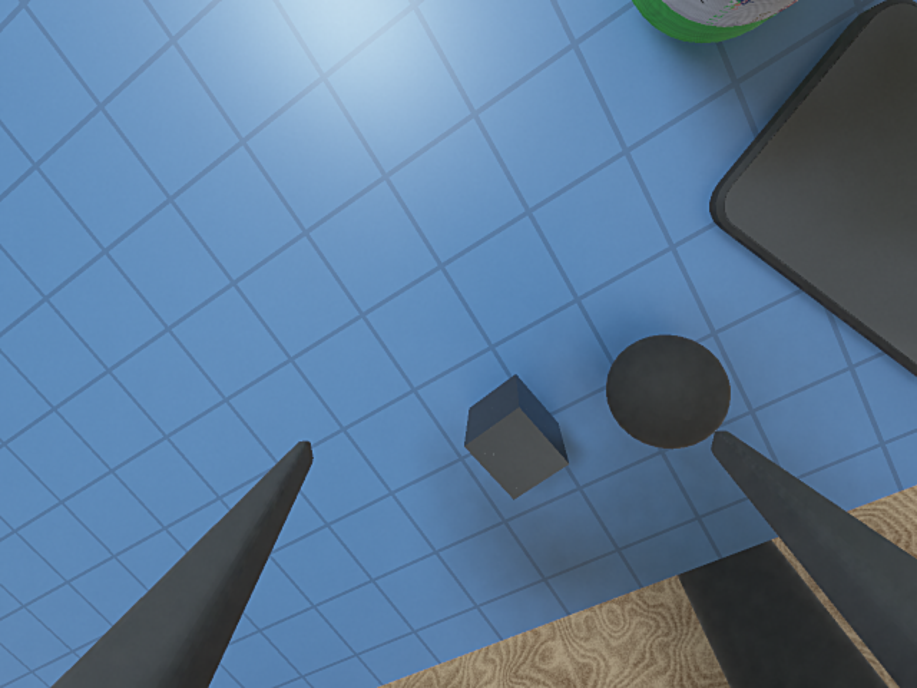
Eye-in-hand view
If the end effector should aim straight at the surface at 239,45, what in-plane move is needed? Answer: Left: 0.088 meters, up: 0.099 meters.
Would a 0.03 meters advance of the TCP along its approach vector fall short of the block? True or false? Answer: True.
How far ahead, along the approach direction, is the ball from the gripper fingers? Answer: 0.032 meters.
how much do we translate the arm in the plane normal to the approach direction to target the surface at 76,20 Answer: Left: 0.145 meters, up: 0.107 meters.
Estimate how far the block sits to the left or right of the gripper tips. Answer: Right: 0.007 meters.
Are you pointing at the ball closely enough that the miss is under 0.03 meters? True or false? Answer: False.
